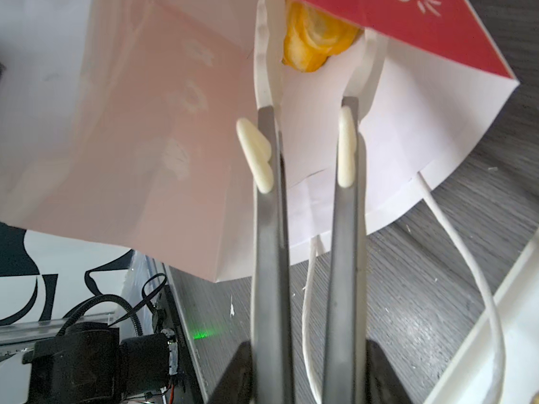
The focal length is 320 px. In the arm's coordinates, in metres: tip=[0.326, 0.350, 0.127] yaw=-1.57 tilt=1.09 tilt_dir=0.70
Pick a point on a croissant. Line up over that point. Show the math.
Croissant: at (318, 39)
Going straight down, the gripper lands at: (475, 319)
Offset right in the picture ≈ -0.058 m
Offset up in the picture ≈ 0.163 m
Picture right, in the arm's axes = (cos(yaw), sin(yaw)) = (cos(-1.57), sin(-1.57)) = (0.001, -1.000)
Picture up, in the arm's axes = (-sin(yaw), cos(yaw)) = (1.000, 0.001)
Move = offset right × picture right + offset up × picture up = -0.058 × (0.001, -1.000) + 0.163 × (1.000, 0.001) = (0.163, 0.058) m
Target = tip + move = (0.326, 0.350) + (0.163, 0.058) = (0.489, 0.408) m
Length of the move = √(0.163² + 0.058²) = 0.173 m
Already lined up (within 0.02 m)? 0.173 ≥ 0.02, so no
